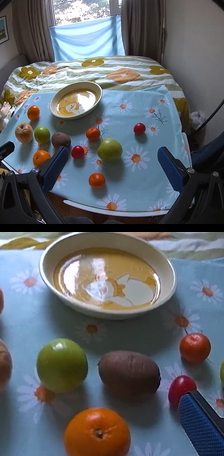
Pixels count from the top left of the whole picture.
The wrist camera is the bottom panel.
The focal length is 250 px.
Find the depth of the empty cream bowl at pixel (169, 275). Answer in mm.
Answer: 349 millimeters
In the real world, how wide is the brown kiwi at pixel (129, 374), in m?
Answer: 0.060 meters
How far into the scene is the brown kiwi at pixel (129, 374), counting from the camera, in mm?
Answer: 231 millimeters
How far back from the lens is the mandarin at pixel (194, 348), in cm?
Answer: 26.1 centimeters
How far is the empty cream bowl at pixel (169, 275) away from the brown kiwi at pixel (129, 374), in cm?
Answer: 19.0 centimeters
